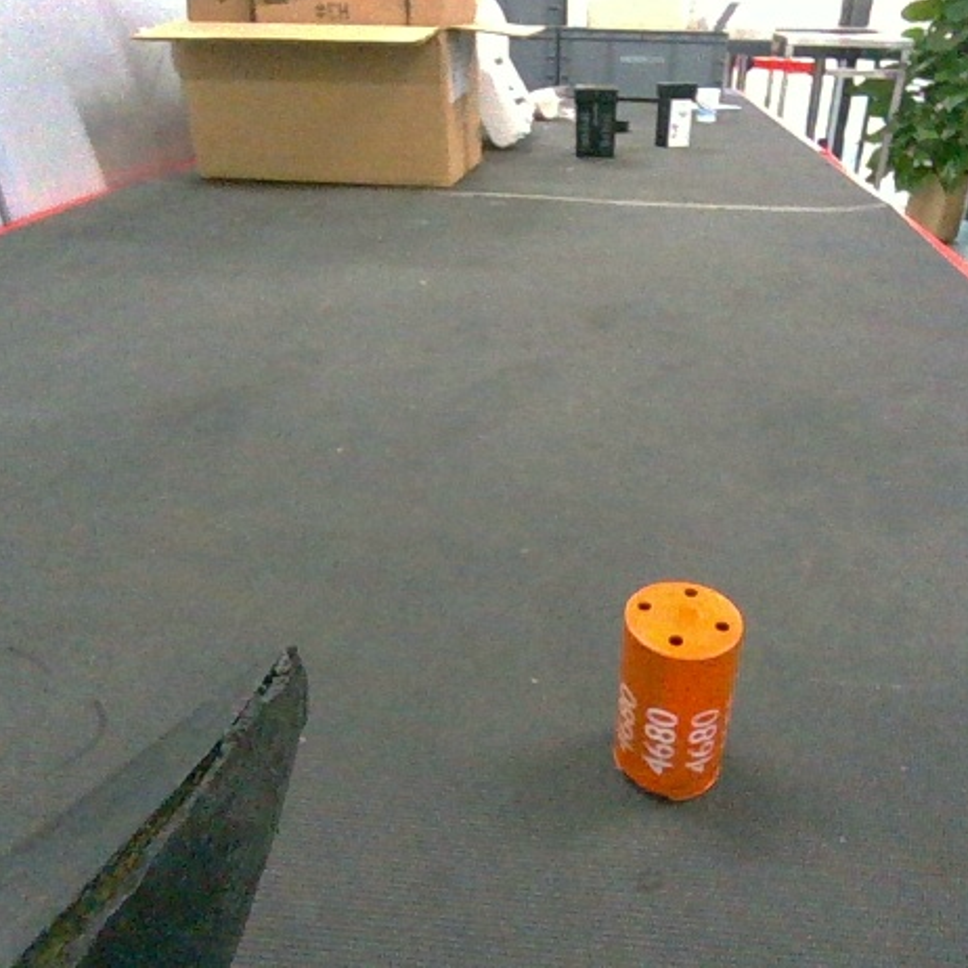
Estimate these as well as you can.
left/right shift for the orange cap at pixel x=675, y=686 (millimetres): right by 36
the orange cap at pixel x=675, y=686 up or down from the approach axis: down
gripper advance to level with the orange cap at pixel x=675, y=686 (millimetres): 152
